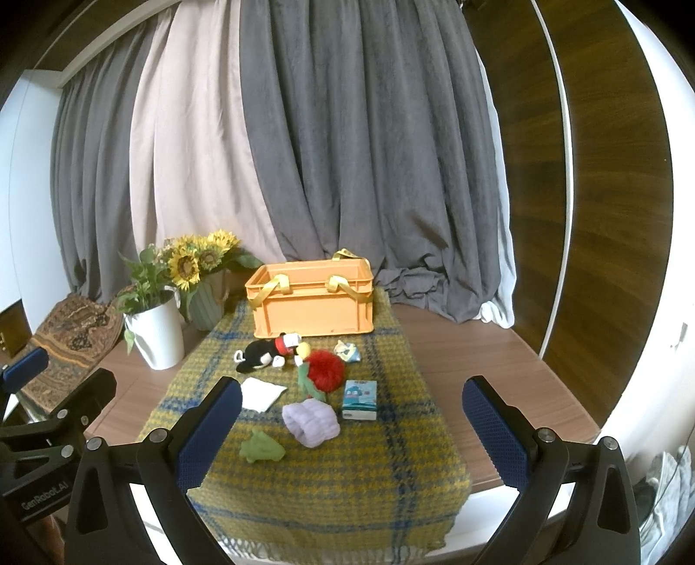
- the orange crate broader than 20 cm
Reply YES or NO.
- YES.
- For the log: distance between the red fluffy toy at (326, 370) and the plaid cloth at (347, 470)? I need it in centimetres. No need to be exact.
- 18 cm.
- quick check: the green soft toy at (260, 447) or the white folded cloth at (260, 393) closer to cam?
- The green soft toy.
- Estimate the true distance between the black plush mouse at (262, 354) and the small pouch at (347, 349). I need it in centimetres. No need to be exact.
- 17 cm.
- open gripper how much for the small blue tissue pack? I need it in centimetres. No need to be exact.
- 5 cm.
